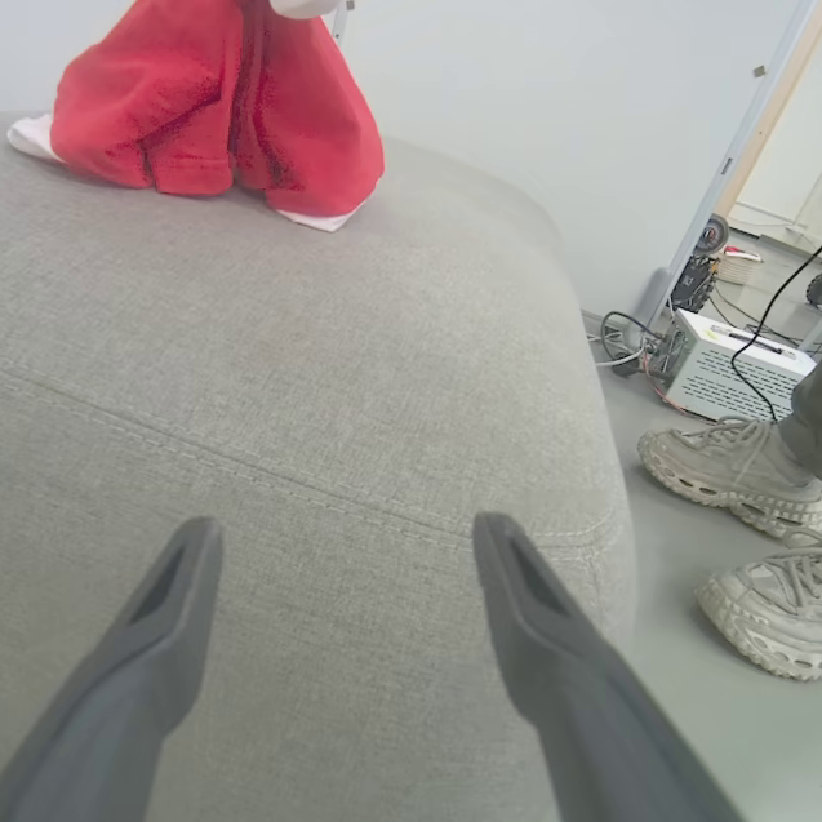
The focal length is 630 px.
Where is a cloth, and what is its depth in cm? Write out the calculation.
Position in the image: (207, 100)
Edge pixels: (71, 63), (377, 130)
Size in pixels = √((377 - 71)² + (130 - 63)²) = 313 px
Real size ≈ 16.1 cm
Depth = focal length · real size / size in pixels = 630 · 16.1 / 313 = 32.4 cm
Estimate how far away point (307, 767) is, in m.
0.233
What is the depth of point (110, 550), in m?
0.213
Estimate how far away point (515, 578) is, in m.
0.092
